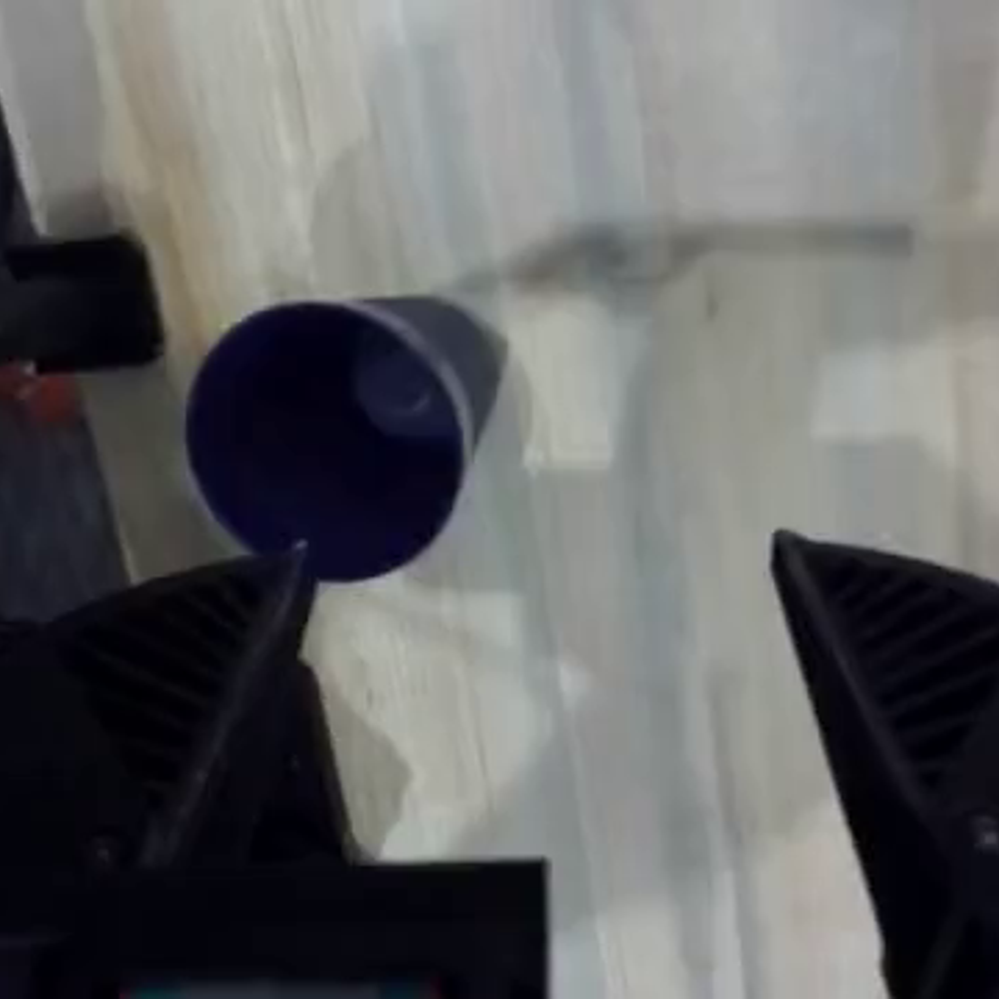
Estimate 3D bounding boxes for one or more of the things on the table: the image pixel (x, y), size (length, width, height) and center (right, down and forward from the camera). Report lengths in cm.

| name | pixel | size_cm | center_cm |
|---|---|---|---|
| dark blue cup | [348, 431] | [7.4, 7.3, 9.7] | [-3.9, -3.1, 31.7] |

